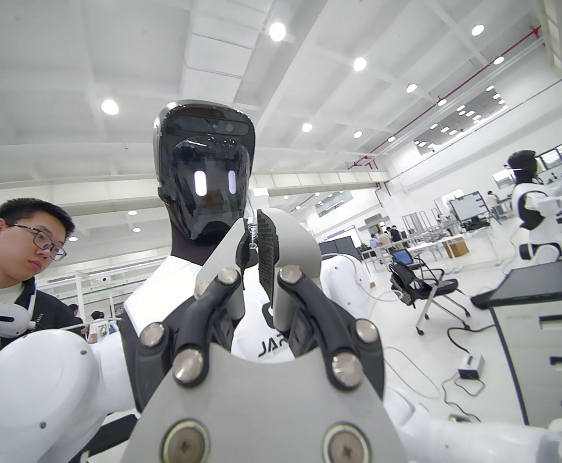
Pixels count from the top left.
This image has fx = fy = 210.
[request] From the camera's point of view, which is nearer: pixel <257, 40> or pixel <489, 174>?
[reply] Pixel <257, 40>
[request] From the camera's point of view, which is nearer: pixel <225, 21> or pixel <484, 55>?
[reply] Pixel <225, 21>
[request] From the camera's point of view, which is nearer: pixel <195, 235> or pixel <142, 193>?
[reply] Pixel <195, 235>
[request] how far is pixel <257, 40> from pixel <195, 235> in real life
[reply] 12.7 feet
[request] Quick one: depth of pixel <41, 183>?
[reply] 11.1 feet
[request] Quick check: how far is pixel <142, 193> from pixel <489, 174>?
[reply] 22.8 feet
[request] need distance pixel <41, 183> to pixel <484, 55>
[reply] 27.9 feet
